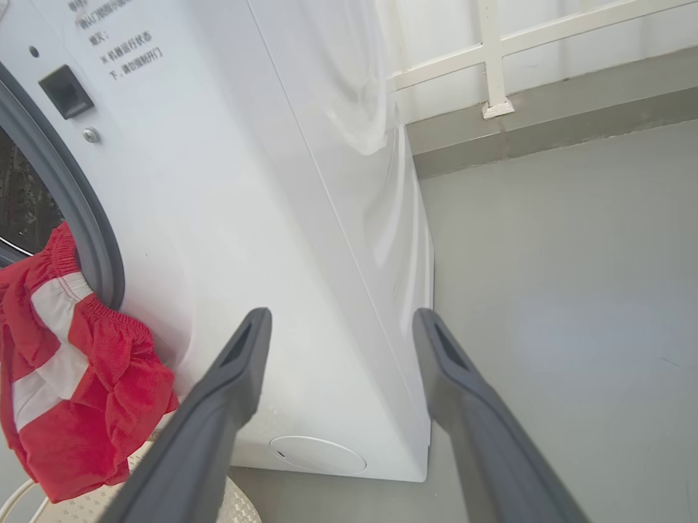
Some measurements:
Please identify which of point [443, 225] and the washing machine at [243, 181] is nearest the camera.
washing machine at [243, 181]
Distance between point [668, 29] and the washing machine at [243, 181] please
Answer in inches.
44.2
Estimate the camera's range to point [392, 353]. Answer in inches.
11.9
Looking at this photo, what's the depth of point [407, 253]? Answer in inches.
16.3
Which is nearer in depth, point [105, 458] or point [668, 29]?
point [105, 458]
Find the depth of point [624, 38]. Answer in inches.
32.7
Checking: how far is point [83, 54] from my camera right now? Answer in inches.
5.2
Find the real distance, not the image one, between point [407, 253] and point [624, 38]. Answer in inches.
34.5
